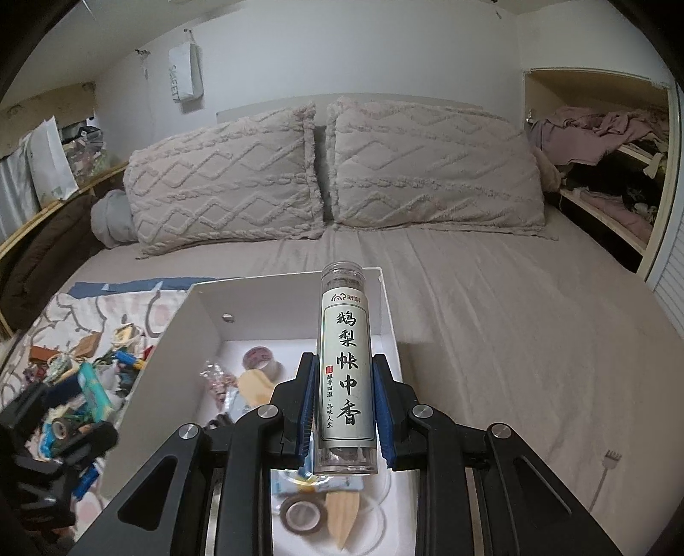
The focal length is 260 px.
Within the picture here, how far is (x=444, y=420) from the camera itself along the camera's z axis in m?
0.070

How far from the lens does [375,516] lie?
0.185 metres

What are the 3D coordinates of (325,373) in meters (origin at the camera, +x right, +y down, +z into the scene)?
(-0.007, 0.031, 0.100)

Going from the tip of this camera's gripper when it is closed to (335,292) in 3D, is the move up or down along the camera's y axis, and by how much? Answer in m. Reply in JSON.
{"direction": "up", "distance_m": 0.038}

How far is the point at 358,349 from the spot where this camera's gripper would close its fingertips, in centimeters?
2.8

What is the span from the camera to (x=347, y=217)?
67.0 centimetres

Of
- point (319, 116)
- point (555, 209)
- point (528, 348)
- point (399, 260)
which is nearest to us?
point (528, 348)

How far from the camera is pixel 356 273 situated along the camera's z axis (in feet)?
0.457

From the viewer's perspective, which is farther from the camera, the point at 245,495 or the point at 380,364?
the point at 380,364

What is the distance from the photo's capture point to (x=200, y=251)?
68.0cm

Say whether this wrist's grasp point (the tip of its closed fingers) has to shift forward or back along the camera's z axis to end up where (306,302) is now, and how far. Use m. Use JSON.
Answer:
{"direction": "forward", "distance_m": 0.210}

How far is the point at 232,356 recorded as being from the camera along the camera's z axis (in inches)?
14.24

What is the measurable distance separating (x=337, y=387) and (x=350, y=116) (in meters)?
0.697

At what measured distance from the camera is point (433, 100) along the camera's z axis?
82.1 centimetres

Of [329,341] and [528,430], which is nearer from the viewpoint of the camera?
[329,341]

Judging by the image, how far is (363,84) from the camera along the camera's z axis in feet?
2.630

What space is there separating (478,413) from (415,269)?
321 mm

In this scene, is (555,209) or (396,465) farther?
(555,209)

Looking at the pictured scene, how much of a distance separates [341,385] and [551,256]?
699 millimetres

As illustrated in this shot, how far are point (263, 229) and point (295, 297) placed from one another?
1.386ft

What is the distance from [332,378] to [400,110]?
28.88 inches

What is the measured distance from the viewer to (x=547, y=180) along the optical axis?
68.0 centimetres

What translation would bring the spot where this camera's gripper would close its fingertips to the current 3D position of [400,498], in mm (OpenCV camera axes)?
(53, 162, 67)

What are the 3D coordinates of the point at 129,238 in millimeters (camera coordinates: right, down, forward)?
(-826, -217, 749)

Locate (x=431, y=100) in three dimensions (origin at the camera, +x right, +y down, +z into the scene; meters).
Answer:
(0.356, -0.794, 0.821)

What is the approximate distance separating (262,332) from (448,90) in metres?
1.135

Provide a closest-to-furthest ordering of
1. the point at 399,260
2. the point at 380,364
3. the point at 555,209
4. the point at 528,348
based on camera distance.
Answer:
the point at 380,364, the point at 528,348, the point at 399,260, the point at 555,209
